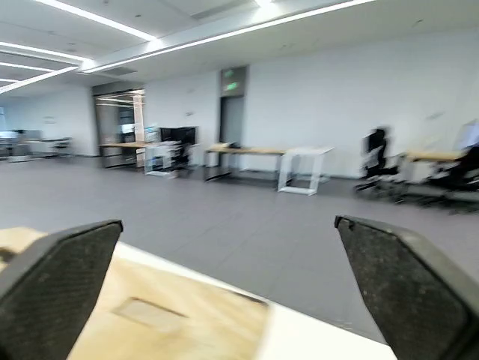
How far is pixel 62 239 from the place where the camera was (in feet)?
0.21

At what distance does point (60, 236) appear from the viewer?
0.07 meters

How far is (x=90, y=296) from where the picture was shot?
74 millimetres

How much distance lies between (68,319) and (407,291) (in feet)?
0.31

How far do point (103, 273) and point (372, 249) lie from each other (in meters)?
0.09

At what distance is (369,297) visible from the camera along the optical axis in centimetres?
7.8

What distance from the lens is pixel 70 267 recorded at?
6.4 cm

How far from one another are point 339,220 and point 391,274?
0.04 metres

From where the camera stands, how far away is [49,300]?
0.06m

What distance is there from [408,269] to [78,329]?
96mm

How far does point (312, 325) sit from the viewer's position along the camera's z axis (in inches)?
13.26

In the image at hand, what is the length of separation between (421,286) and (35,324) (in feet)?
0.31

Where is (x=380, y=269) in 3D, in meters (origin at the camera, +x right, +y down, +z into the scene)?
(0.046, 0.021, 0.071)

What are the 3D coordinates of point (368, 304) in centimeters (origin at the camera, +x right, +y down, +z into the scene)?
(4.6, 3.6, 7.9)

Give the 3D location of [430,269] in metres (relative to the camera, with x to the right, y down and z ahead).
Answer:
(0.047, 0.016, 0.054)

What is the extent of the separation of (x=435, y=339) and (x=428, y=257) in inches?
0.75

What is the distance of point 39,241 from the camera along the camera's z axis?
0.06 m

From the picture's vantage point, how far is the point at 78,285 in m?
0.07
